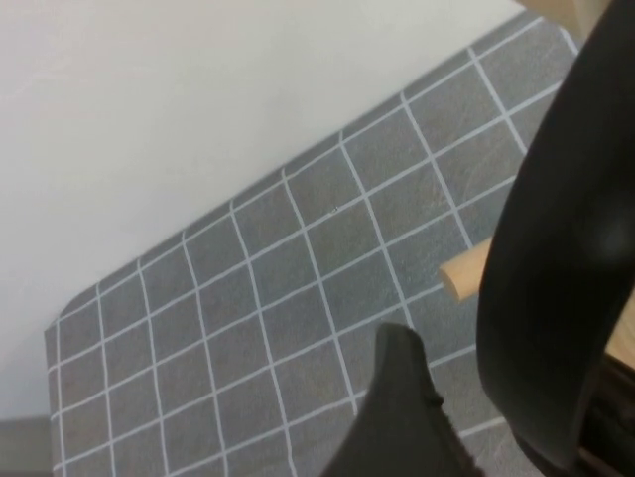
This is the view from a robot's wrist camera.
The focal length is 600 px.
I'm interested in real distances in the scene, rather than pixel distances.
Question: How far is point (115, 74) located from point (33, 257)?
Answer: around 19.1 centimeters

Question: How far is point (270, 452) located from point (275, 354)?
Answer: around 6.0 centimeters

Question: How far is point (384, 339) located from point (203, 258)?
Answer: around 35.4 centimeters

Question: Is point (384, 339) nearer the camera than point (297, 230), or is it the reverse?
Answer: point (384, 339)

Question: Estimate how far from the lens point (203, 258) is.
Answer: around 45.1 centimeters

Question: Which of these is closer to the viewer: point (275, 354) or point (115, 74)?
Answer: point (115, 74)

